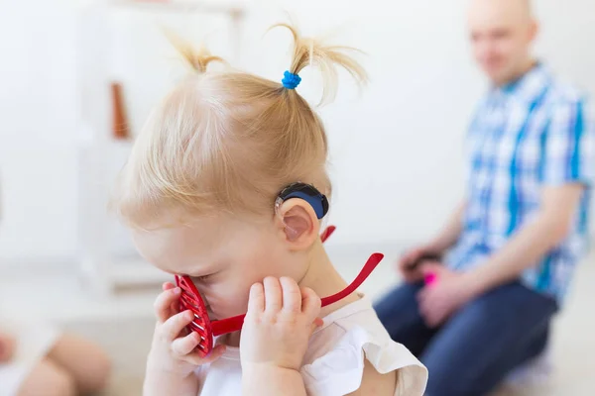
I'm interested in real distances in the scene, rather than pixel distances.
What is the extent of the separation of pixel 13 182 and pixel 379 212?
1.51 m

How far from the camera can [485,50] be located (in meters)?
1.61

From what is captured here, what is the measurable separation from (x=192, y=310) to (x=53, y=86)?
7.15ft

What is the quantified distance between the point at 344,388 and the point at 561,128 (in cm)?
106

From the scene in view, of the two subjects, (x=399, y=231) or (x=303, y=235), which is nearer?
(x=303, y=235)

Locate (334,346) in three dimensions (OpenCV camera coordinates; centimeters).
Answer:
(4, 14, 66)

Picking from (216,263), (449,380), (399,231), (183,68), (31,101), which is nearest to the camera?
(216,263)

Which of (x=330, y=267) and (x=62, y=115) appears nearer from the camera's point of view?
(x=330, y=267)

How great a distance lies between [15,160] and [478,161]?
69.6 inches

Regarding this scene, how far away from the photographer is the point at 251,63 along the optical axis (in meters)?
2.61

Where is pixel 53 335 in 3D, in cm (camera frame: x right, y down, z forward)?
(-55, 31, 156)

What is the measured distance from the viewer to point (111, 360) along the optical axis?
5.85ft

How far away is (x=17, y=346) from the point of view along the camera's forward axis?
57.9 inches

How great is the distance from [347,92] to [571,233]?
121cm

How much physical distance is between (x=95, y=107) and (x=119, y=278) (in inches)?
24.6

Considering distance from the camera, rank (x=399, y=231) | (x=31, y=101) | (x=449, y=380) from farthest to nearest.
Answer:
(x=399, y=231)
(x=31, y=101)
(x=449, y=380)

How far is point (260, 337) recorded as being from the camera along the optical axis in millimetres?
617

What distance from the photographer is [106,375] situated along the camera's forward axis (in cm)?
163

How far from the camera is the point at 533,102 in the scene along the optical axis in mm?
1551

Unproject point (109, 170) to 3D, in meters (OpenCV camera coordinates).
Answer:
(-0.71, -0.10, 2.63)

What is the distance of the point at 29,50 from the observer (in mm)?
2561

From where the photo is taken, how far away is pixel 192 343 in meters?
0.65

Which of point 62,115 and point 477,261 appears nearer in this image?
point 477,261
